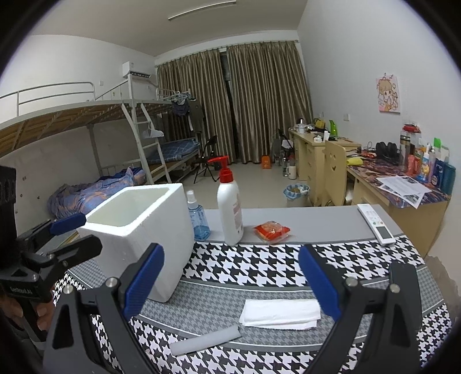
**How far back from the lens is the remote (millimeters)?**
335

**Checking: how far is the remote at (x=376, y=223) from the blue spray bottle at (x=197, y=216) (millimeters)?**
457

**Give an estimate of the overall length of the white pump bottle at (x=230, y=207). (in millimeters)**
177

